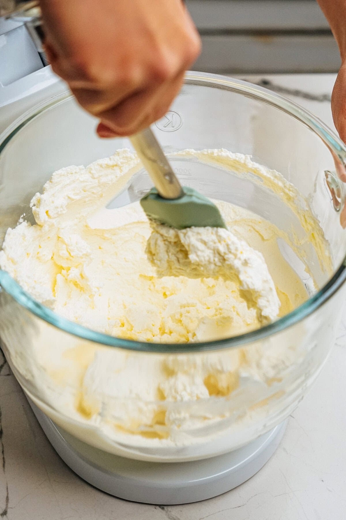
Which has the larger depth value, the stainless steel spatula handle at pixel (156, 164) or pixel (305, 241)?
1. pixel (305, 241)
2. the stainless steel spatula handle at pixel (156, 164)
1
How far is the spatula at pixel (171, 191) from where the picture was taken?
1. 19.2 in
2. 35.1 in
1
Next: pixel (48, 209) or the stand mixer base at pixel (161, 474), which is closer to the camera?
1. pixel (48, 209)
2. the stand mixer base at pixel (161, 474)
2
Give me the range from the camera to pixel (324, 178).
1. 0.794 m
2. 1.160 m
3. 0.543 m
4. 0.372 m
3
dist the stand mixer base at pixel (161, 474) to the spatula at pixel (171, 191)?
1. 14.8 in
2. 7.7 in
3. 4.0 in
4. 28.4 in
2
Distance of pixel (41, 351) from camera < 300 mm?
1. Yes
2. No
2
